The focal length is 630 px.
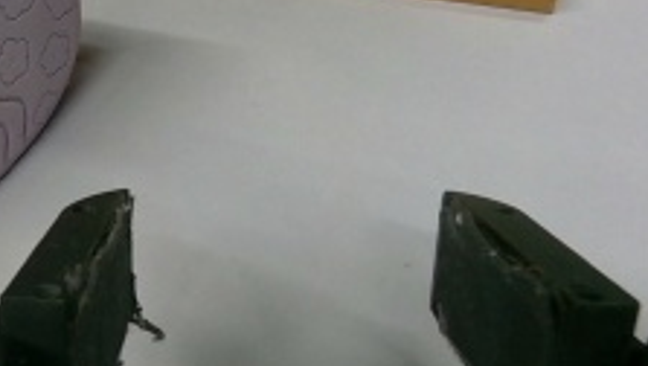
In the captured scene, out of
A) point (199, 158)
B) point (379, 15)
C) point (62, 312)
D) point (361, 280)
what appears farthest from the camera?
point (379, 15)

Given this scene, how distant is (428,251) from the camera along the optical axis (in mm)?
133

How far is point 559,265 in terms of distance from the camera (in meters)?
0.078

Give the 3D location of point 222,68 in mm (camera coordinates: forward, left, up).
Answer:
(170, 28, 31)

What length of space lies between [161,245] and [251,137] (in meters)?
0.035

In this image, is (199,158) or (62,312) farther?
(199,158)

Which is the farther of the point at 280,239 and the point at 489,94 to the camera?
the point at 489,94

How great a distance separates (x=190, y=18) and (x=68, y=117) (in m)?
0.048

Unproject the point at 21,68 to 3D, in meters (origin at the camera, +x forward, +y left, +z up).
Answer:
(0.141, 0.071, 0.027)

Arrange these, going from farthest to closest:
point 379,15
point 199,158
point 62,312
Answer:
1. point 379,15
2. point 199,158
3. point 62,312

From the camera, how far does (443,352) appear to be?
0.393 ft

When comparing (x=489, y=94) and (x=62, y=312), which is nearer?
(x=62, y=312)

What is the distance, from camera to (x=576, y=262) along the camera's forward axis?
0.258ft

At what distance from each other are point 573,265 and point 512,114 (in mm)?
82

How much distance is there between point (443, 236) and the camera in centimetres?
9.8

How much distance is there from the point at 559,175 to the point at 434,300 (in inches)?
1.77

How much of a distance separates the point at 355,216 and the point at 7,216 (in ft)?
0.271

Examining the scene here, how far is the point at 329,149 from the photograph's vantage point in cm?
15.1

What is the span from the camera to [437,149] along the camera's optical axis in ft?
0.489

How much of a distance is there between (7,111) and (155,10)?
0.063 m

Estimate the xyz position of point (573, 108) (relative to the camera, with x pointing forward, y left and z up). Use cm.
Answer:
(15.5, -5.6, 1.7)

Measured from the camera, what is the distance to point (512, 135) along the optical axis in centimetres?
15.1

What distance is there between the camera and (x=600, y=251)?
13.2 centimetres
